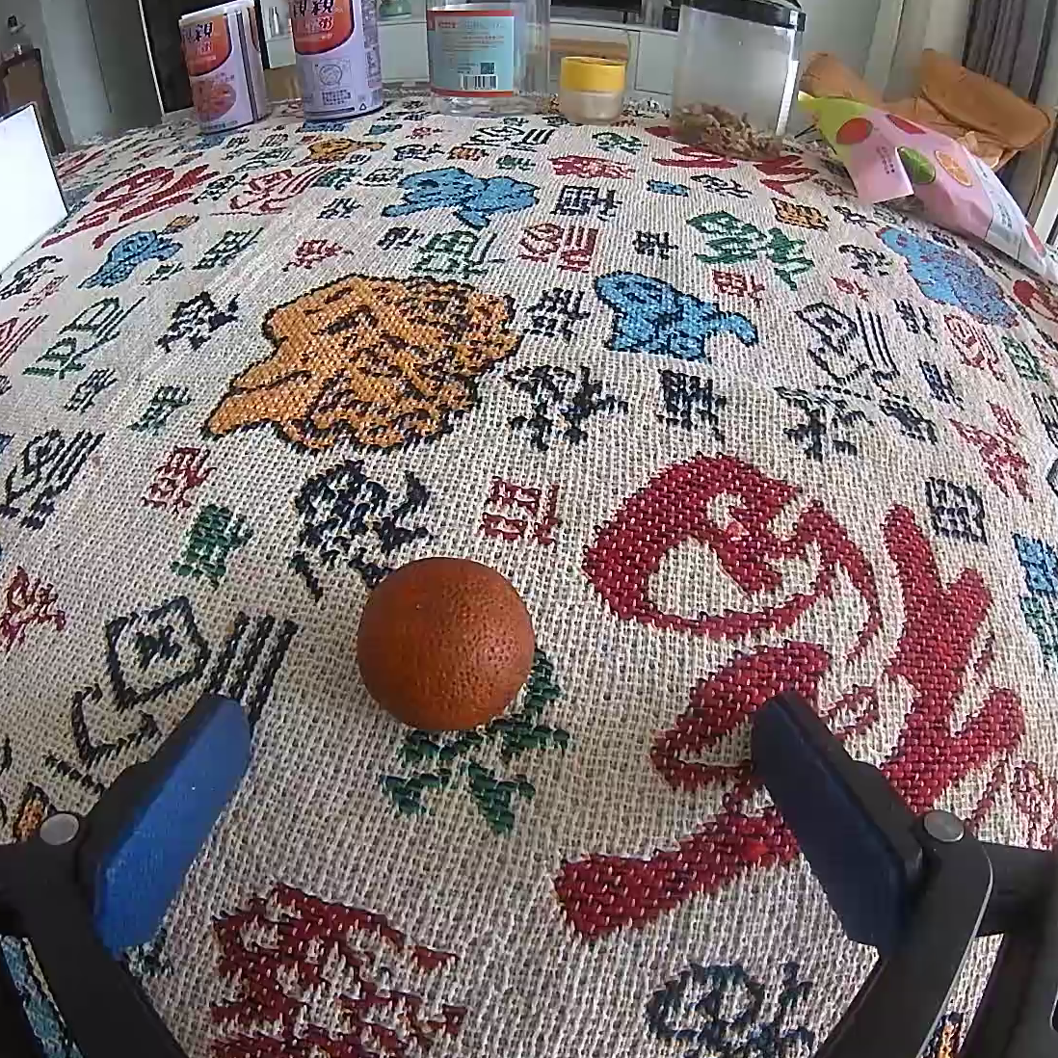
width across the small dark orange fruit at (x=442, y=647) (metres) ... 0.030
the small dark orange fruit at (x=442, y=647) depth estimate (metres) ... 0.095
